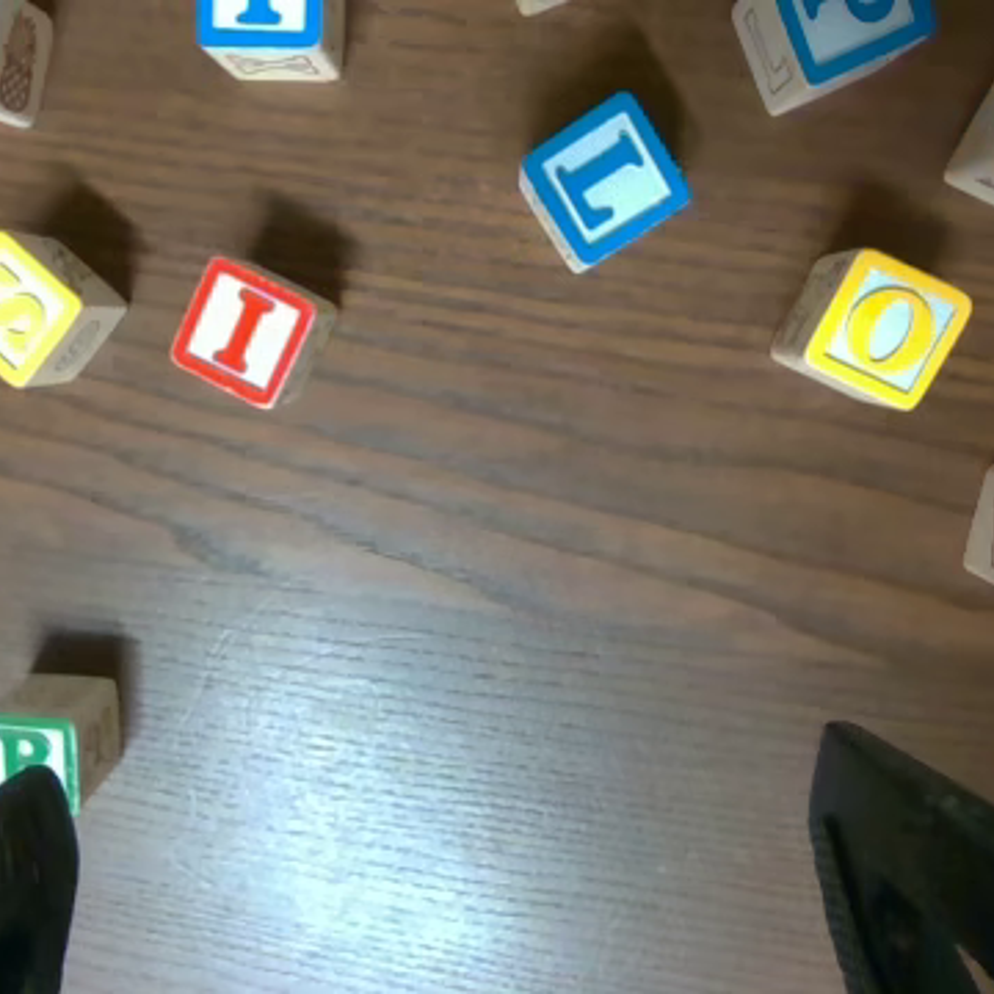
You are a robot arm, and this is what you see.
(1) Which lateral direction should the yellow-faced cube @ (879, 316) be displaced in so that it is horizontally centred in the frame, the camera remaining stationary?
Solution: left
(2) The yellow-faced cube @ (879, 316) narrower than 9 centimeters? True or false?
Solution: true
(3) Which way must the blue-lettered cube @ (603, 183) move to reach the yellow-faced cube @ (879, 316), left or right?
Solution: right
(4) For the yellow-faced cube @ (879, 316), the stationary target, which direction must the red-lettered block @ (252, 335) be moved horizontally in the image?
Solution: right
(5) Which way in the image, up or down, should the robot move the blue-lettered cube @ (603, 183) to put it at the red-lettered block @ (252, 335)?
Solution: down
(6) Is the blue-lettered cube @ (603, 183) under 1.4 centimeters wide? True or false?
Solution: false
